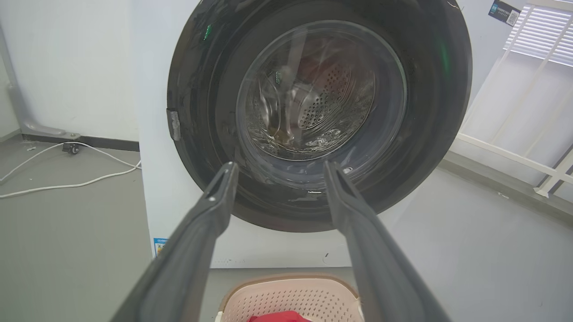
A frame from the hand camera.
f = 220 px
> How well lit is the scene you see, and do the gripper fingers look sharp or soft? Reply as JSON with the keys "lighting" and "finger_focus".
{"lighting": "bright", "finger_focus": "soft"}
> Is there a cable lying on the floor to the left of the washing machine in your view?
Yes, a white one.
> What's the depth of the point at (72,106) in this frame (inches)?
35.0
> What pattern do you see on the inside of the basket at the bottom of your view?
The inside of the basket is covered with rows of small holes.
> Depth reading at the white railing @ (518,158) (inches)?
59.4
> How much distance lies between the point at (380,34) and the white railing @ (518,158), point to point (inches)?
76.8
